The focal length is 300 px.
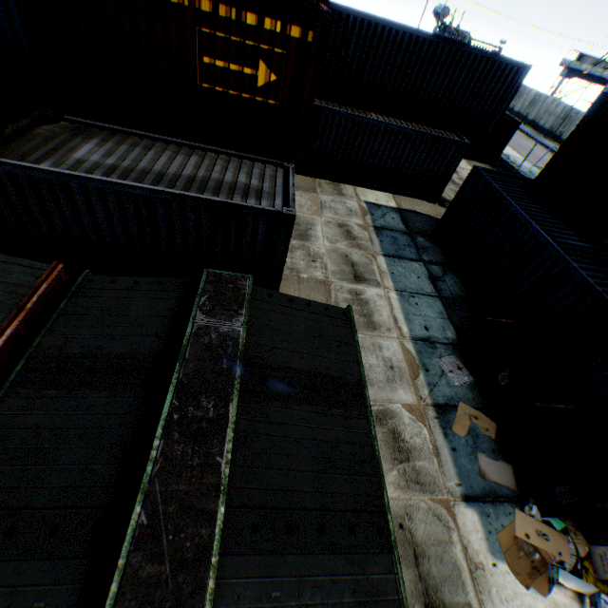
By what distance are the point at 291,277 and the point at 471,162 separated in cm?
2073

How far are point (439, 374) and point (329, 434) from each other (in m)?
6.45

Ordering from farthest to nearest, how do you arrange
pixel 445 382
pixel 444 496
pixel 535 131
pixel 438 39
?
pixel 535 131 > pixel 438 39 > pixel 445 382 > pixel 444 496

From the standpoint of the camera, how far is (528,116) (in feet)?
131

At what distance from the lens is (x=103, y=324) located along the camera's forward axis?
3.02 metres

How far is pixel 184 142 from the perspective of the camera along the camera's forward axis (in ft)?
24.8

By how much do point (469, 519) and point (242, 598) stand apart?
5920 mm

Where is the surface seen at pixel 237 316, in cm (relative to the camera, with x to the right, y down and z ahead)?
(-68, 13, 310)

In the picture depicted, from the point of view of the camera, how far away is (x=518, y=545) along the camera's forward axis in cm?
579

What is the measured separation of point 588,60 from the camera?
4478 centimetres

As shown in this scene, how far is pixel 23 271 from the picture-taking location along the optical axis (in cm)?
329

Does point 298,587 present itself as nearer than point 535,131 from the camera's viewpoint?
Yes

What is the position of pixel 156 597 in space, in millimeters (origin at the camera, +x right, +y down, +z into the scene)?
(-809, 1604, 1664)

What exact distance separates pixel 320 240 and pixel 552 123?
142 ft

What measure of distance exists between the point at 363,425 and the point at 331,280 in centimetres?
718

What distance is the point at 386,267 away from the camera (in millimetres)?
11062

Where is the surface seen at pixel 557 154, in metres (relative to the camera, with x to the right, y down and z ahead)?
(9.39, -5.55, 11.27)

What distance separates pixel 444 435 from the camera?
7008 millimetres

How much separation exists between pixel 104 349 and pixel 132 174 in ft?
16.1

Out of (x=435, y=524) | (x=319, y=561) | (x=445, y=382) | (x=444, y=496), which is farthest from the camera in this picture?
(x=445, y=382)

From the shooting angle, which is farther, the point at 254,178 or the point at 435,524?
the point at 254,178

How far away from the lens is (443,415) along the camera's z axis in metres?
7.36

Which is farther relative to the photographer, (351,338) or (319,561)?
(351,338)
